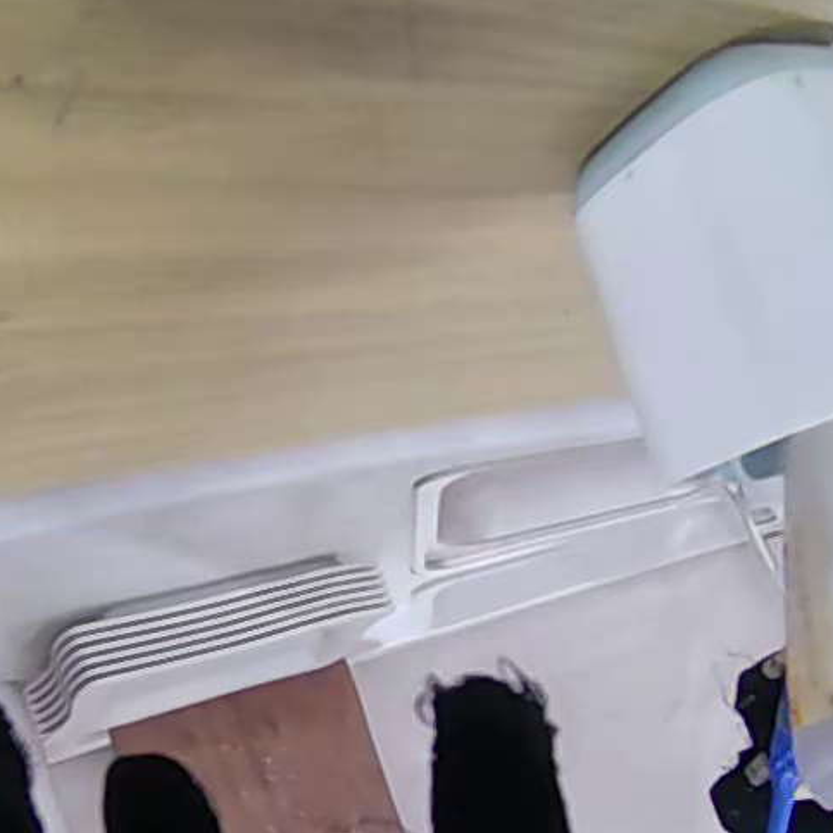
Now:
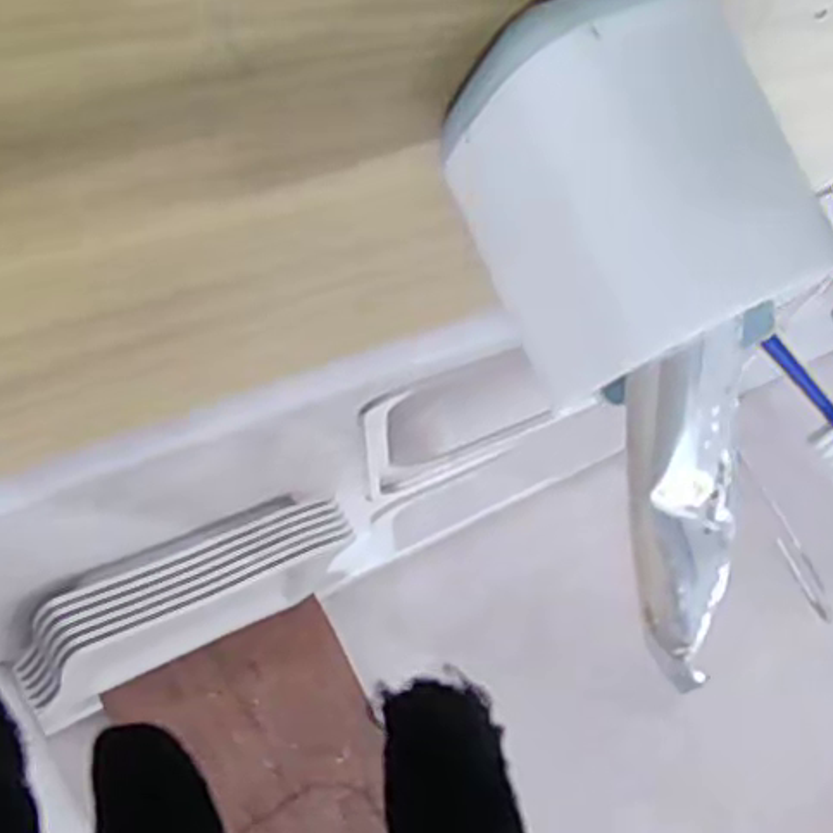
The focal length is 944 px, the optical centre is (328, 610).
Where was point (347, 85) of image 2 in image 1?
[505, 114]
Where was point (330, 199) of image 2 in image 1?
[450, 242]
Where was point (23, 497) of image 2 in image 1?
[67, 513]
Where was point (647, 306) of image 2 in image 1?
[788, 381]
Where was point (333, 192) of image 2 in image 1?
[456, 235]
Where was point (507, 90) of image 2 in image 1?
[664, 147]
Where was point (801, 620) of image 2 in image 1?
hidden
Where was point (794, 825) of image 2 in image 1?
out of view
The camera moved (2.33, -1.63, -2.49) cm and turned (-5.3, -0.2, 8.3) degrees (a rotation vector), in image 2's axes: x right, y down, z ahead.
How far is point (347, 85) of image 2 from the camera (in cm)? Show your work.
Same point in image 1: (505, 114)
Lens distortion: small
Corrected for the turn = (505, 114) rotated by (5.3, 0.2, -8.3) degrees = (434, -26)
Disparity in y = -26 - 85 = -111 px
Pixels from centre = -26 - 610 = -636 px
Depth = (focal length * move down - pixels from centre * move ahead) / disparity = (944 * (-1.63) - (-636) * (-2.49)) / (-111) = (-1538.72 - 1583.64) / (-111) = -3122.36 / (-111) = 28.1 cm
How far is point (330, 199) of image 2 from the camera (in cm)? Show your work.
Same point in image 1: (450, 242)
Lens distortion: small
Corrected for the turn = (450, 242) rotated by (5.3, 0.2, -8.3) degrees = (395, 123)
Disparity in y = 123 - 199 = -76 px
Pixels from centre = 123 - 610 = -487 px
Depth = (focal length * move down - pixels from centre * move ahead) / disparity = (944 * (-1.63) - (-487) * (-2.49)) / (-76) = (-1538.72 - 1212.63) / (-76) = -2751.35 / (-76) = 36.2 cm
